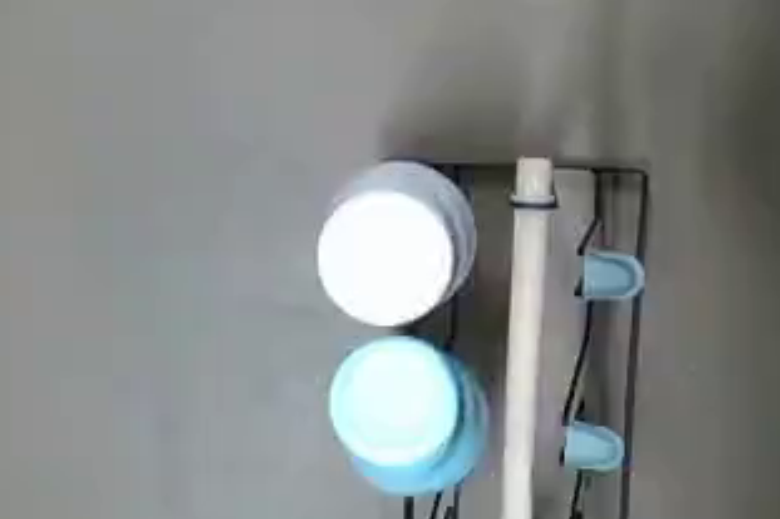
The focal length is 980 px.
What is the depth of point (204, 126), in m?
0.565
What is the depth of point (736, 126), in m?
0.544
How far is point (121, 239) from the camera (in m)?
0.580
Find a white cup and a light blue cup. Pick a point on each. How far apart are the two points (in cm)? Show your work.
White cup: at (397, 244), depth ≈ 40.4 cm
Light blue cup: at (410, 409), depth ≈ 42.1 cm
Difference in the image plane ≈ 7.0 cm
Depth difference = 42.1 - 40.4 = 1.7 cm
Distance = √(difference in the image plane² + depth difference²) = √(7.0² + 1.7²) = 7.2 cm
